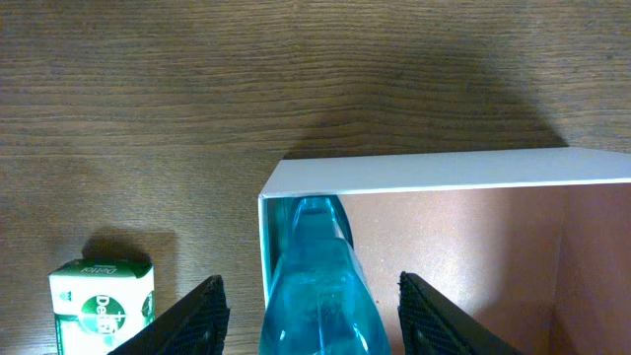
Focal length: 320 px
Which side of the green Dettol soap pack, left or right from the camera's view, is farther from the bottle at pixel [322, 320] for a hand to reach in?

left

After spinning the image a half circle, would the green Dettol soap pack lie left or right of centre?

right

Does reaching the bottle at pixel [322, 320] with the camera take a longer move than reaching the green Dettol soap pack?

no

